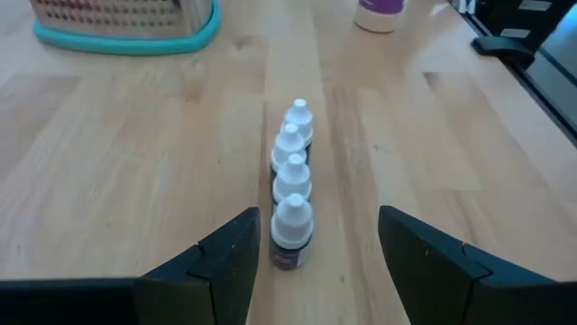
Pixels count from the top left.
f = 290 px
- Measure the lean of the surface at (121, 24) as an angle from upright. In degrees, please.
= 9
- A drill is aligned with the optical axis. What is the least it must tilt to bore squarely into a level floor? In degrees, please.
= 40
